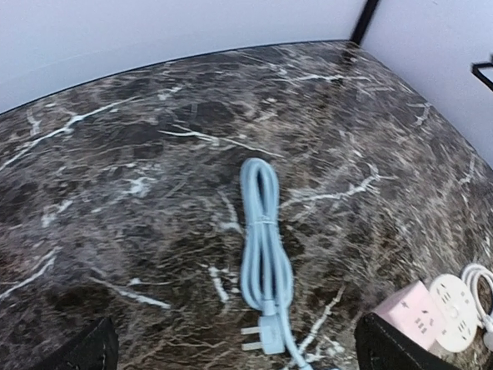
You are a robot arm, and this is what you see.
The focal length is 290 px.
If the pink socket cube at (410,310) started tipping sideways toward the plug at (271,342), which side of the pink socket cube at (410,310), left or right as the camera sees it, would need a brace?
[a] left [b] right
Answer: [a] left
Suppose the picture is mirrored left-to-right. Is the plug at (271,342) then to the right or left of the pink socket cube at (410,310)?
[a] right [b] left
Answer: [a] right
